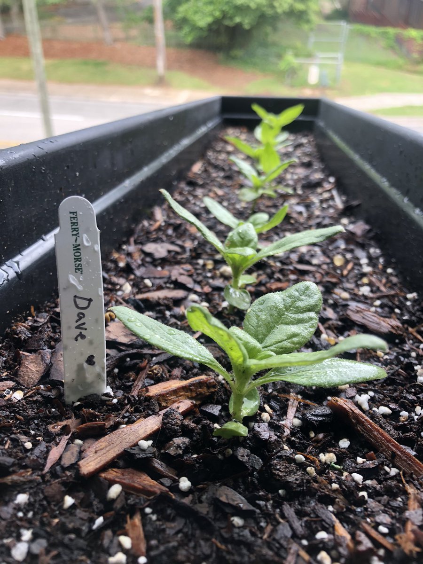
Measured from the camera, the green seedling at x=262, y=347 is 19.5 cm away.
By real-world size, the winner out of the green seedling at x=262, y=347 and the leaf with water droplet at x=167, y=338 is the green seedling.
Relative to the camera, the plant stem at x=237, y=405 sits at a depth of 19.4 cm.
